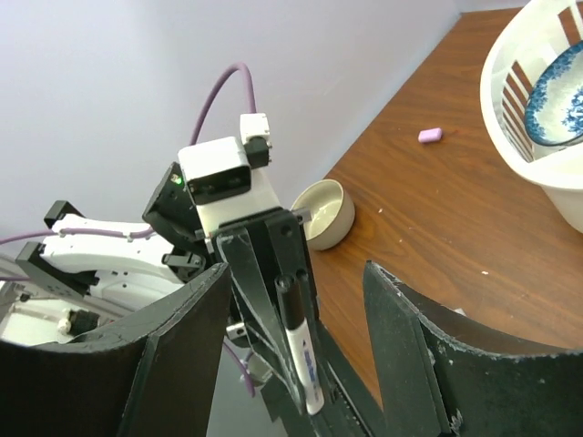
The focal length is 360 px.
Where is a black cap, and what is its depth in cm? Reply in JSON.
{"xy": [286, 284], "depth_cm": 17.8}
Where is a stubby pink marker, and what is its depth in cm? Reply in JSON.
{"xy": [430, 136], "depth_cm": 64.9}
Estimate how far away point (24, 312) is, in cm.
135.7
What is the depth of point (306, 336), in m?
0.20
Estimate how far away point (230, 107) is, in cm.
73.3
